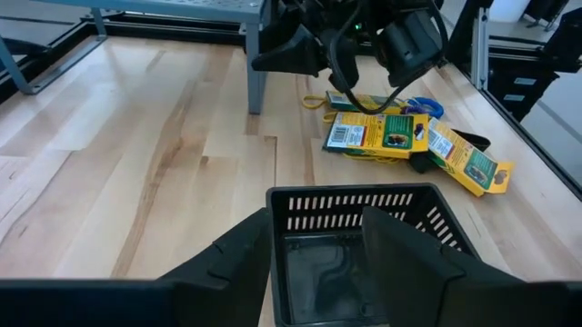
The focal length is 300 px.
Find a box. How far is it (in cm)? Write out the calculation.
Location: (484, 173)
Edge pixels: (429, 141), (506, 186)
Size in pixels = √((506 − 429)² + (186 − 141)²) = 89 px
Real size ≈ 9.6 cm
Distance from the camera = focal length × real size ÷ size in pixels = 300 × 9.6 ÷ 89 = 32.4 cm
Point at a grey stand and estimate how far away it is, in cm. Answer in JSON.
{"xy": [29, 89], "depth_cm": 39.3}
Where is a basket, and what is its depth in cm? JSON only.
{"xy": [322, 282], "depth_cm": 24.6}
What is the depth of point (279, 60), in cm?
31.8
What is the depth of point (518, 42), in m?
0.666
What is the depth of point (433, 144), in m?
0.346
